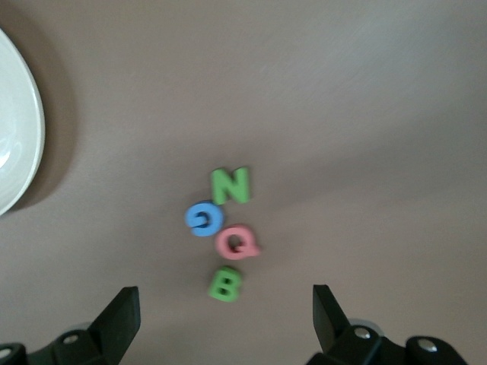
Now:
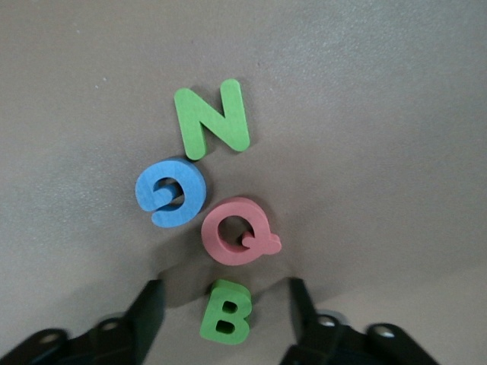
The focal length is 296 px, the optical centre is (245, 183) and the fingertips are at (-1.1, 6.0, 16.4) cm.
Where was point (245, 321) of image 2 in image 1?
[236, 289]
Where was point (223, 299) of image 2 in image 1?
[223, 276]
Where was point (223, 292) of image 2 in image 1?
[224, 273]
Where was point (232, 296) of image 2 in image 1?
[229, 275]
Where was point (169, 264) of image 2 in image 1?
[196, 254]
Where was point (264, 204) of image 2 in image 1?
[252, 229]
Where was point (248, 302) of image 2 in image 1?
[239, 279]
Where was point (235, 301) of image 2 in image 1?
[231, 278]
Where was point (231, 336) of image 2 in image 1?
[226, 297]
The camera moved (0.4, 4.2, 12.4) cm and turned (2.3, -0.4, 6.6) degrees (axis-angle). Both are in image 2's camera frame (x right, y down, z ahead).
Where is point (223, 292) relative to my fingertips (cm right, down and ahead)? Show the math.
Same point in image 1: (224, 273)
Lens distortion: small
With the camera's turn undone = (224, 273) rotated by (-2.3, 0.4, -6.6) degrees = (237, 288)
Parallax in x = 237 - 223 = 14 px
Pixels from centre = 237 - 245 = -8 px
Depth = (focal length * move right - pixels from centre * move ahead) / parallax = (296 * 0.4 - (-8) * 12.4) / 14 = (118.4 - (-99.2)) / 14 = 217.6 / 14 = 15.5 cm
Right of the camera = (x - centre x) * depth / focal length = (223 - 245) * 15.5 / 296 = -1.2 cm
Down from the camera = (y - centre y) * depth / focal length = (292 - 183) * 15.5 / 296 = 5.7 cm
From the fingertips = (right, down, depth) - fingertips = (-1.2, 5.7, 15.5) - (-1.1, 6.0, 16.4) = (-0.1, -0.3, -0.9) cm
Between the fingers? yes
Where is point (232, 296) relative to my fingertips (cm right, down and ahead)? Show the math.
Same point in image 1: (229, 275)
Lens distortion: small
With the camera's turn undone = (229, 275) rotated by (-2.3, 0.4, -6.6) degrees = (242, 289)
Parallax in x = 242 - 232 = 10 px
Pixels from centre = 242 - 245 = -3 px
Depth = (focal length * move right - pixels from centre * move ahead) / parallax = (296 * 0.4 - (-3) * 12.4) / 10 = (118.4 - (-37.2)) / 10 = 155.6 / 10 = 15.6 cm
Right of the camera = (x - centre x) * depth / focal length = (232 - 245) * 15.6 / 296 = -0.7 cm
Down from the camera = (y - centre y) * depth / focal length = (296 - 183) * 15.6 / 296 = 6.0 cm
From the fingertips = (right, down, depth) - fingertips = (-0.7, 6.0, 15.6) - (-1.1, 6.0, 16.4) = (0.4, 0.0, -0.8) cm
Between the fingers? yes
